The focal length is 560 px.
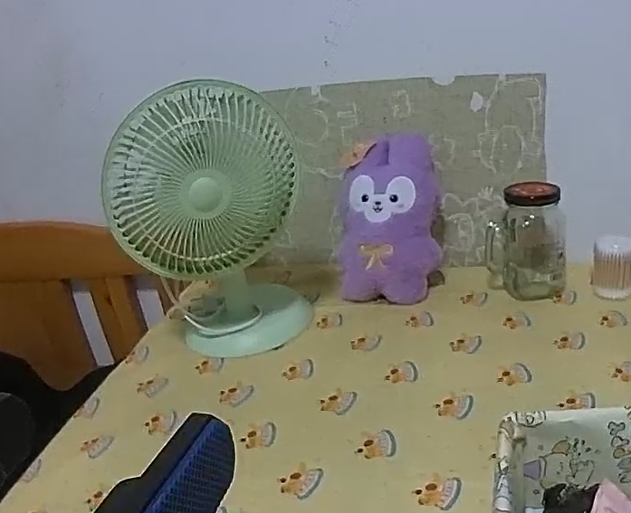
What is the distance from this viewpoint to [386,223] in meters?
0.698

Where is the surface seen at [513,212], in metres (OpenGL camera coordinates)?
(0.237, 0.054, -0.641)

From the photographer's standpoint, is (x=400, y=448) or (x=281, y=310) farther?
(x=281, y=310)

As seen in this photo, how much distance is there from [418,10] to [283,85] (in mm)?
215

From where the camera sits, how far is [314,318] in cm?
72.4

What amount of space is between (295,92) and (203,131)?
10.41 inches

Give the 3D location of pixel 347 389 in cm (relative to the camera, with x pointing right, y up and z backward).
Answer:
(2.9, -13.5, -56.0)

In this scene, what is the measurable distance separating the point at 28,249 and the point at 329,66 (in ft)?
2.186

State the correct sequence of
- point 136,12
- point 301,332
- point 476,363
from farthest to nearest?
point 136,12
point 301,332
point 476,363

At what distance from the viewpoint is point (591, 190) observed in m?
0.705

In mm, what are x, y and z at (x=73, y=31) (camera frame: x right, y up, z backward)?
(-426, 364, -822)

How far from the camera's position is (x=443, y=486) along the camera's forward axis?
40.6 centimetres

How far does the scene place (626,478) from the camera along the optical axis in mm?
310

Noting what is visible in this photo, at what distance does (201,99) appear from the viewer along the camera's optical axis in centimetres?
53.3

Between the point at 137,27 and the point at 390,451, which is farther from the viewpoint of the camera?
the point at 137,27

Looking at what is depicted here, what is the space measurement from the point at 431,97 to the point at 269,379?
422 millimetres

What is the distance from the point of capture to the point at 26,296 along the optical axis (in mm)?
1022

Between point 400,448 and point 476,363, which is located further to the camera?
point 476,363

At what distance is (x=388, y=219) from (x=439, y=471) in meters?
0.353

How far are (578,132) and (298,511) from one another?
591 millimetres

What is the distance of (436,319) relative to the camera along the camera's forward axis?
66.3 cm

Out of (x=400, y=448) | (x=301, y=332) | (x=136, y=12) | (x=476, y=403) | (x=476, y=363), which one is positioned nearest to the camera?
(x=400, y=448)

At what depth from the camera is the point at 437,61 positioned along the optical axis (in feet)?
2.305
